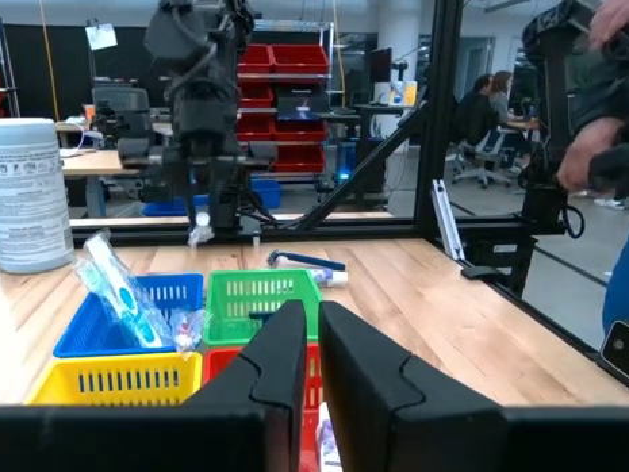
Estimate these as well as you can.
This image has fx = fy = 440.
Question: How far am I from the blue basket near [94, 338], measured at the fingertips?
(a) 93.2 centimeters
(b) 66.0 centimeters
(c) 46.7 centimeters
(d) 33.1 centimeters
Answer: d

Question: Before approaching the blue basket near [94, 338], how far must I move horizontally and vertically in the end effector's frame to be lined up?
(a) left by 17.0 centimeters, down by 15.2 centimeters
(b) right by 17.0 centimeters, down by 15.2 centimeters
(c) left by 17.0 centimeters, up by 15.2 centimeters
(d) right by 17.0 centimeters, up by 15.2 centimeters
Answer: a

